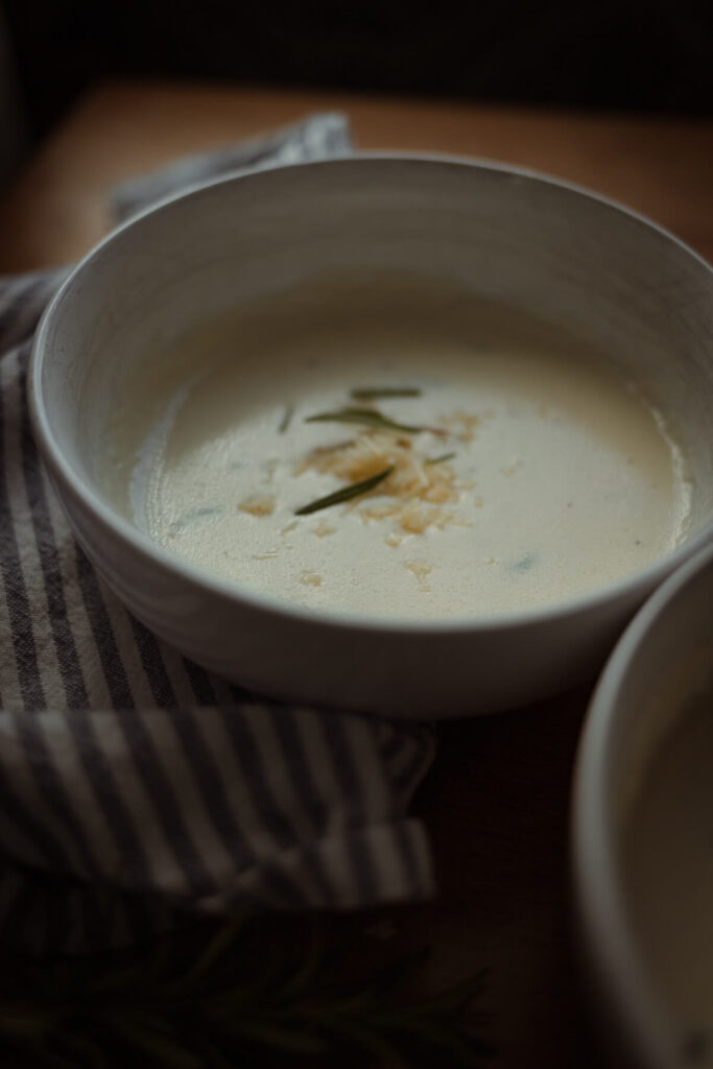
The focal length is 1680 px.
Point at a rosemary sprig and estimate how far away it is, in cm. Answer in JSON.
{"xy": [369, 420], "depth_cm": 36.5}
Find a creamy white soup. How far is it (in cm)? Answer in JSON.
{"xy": [399, 450], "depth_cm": 35.6}
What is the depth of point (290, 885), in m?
0.281
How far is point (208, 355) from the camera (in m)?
0.390
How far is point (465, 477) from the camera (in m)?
0.352
